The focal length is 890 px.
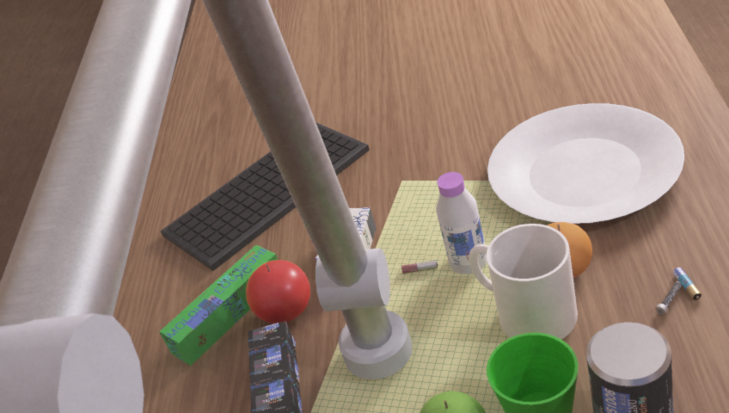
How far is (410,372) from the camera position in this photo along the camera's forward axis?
38.64 inches

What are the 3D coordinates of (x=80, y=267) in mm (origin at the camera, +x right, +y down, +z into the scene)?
(-113, 24, 354)

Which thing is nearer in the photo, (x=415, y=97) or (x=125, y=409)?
(x=125, y=409)

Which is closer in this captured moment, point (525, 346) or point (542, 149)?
point (525, 346)

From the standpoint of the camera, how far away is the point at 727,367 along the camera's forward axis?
2.920 ft

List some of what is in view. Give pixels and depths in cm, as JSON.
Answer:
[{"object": "plate", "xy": [585, 163], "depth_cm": 117.6}, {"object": "bolt", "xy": [668, 298], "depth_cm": 96.2}, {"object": "battery", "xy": [687, 283], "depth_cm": 97.2}, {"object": "bottle", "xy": [458, 223], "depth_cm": 102.5}]

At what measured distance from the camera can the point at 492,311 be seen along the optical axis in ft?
3.35

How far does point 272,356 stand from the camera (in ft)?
3.26

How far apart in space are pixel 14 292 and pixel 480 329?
72.3cm

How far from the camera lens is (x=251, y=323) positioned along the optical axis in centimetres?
110.2

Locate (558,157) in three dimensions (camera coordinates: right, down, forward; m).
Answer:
(0.263, -0.067, 1.200)

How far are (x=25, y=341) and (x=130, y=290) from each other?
0.92 m

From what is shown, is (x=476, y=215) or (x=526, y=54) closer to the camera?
(x=476, y=215)

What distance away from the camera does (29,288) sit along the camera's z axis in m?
0.34

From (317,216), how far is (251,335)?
0.26 m

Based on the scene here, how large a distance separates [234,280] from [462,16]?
0.71 metres

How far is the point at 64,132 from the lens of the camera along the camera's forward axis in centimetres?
40.5

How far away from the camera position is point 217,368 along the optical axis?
3.466 ft
